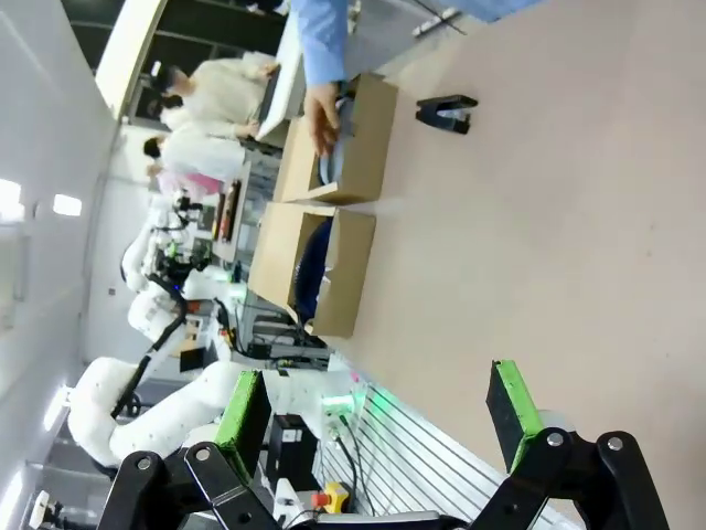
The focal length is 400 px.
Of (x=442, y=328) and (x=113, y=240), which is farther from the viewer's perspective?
(x=113, y=240)

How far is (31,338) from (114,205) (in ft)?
9.107

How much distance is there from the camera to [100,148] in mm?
4386

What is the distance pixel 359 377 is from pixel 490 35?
808 mm

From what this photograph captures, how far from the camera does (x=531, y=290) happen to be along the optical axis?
415 millimetres

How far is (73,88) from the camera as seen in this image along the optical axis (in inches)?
109.68

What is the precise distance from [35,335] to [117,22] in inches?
172.44

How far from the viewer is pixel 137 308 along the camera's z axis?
3.384 ft

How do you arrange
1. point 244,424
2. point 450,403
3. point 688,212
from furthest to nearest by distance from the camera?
1. point 450,403
2. point 688,212
3. point 244,424

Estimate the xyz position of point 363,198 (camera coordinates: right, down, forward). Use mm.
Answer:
(20, -142, 755)

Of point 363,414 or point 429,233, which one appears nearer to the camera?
point 429,233

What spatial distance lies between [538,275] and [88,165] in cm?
506.7

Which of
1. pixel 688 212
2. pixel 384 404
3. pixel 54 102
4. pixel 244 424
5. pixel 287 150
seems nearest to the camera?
pixel 244 424

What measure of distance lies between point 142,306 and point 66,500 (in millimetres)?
2938

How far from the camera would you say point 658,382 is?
26.4 centimetres

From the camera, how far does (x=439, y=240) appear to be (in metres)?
0.577

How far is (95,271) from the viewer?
4.853m

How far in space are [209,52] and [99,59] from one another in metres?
1.770

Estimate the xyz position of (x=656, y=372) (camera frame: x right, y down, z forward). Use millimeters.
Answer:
(260, 85, 267)

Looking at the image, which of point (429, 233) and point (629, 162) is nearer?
point (629, 162)

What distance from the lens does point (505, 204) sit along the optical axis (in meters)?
0.466

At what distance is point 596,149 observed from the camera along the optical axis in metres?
0.351

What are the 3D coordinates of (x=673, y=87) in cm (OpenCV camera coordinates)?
(30.3, -17.5, 26.3)
